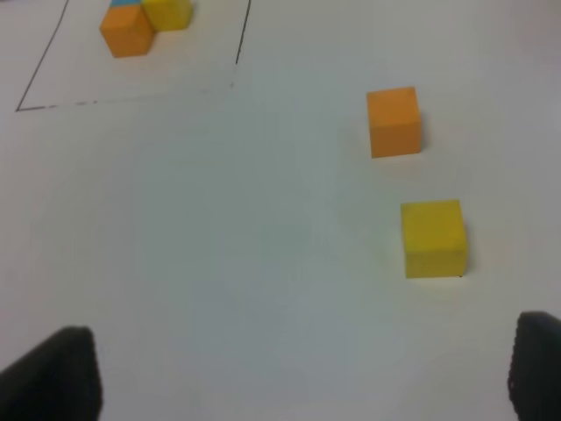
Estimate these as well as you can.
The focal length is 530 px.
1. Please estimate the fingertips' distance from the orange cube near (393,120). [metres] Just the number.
0.339
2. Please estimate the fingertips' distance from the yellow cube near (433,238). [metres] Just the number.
0.259
